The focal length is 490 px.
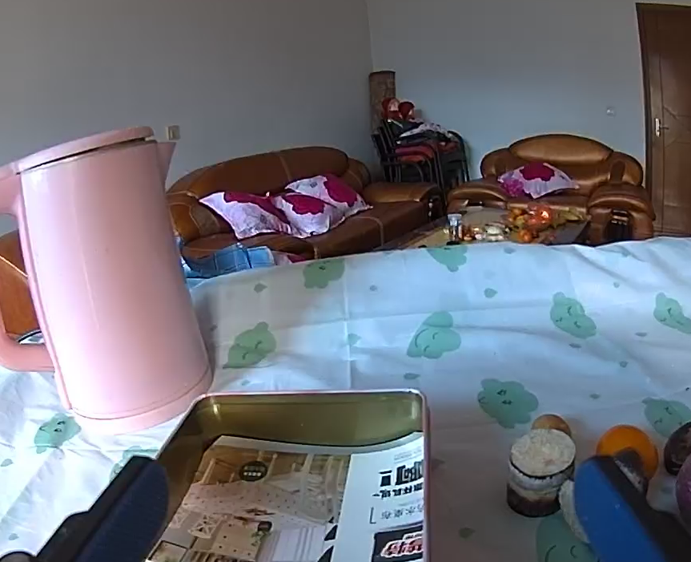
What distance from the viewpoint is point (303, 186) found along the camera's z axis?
3.13 m

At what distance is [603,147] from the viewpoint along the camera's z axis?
346.9cm

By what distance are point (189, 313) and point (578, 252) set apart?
410 mm

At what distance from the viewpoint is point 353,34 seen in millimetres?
4374

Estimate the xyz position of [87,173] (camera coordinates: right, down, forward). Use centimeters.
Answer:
(-18.6, -8.0, 31.3)

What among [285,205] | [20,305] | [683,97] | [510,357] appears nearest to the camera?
[510,357]

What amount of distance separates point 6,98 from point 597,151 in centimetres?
402.1

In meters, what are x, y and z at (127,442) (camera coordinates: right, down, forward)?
(-0.170, 0.121, 0.337)

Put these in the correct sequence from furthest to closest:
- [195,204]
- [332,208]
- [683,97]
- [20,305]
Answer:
[683,97] > [332,208] > [195,204] > [20,305]

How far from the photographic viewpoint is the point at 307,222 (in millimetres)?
2771

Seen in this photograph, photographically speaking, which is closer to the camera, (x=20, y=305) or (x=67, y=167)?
(x=67, y=167)

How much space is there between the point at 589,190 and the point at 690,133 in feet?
4.25

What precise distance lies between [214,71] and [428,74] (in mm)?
2224

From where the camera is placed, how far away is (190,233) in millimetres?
2478

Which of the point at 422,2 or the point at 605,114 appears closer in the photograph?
the point at 605,114

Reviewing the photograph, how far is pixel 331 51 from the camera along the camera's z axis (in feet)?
13.49

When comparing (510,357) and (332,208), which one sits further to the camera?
(332,208)

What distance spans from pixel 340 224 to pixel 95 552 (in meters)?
2.91

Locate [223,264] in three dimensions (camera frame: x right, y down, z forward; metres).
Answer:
(-0.429, -0.062, 1.694)

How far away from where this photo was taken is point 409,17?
4324 mm

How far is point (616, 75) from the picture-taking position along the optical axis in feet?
11.59

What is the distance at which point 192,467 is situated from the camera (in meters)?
0.29

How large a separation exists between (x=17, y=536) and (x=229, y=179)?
2823mm
